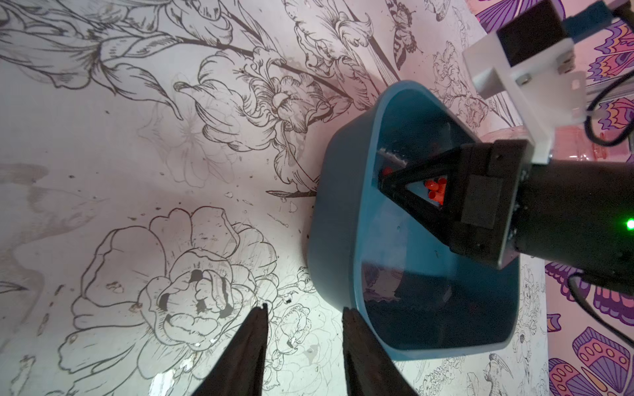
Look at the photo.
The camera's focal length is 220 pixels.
Depth ordering question: the point at (178, 368) in front of the point at (357, 26) relative to the camera? Return a boolean.
Answer: True
Which object has the greater depth, the point at (490, 294) or the point at (233, 186)?
Answer: That would be the point at (490, 294).
How much distance separates the camera from the point at (319, 194)? Answer in centimetres.
Answer: About 16.6 cm.
the depth at the point at (382, 67)? Answer in centimetres.
Answer: About 24.1 cm from the camera.
What depth does the camera see the point at (332, 36) at? Answer in centimetres.
Answer: 20.5 cm, roughly.
Judging from the image, how far is the point at (357, 26) from the point at (178, 368)? Answer in centimetres.
Answer: About 29.6 cm, straight-line.
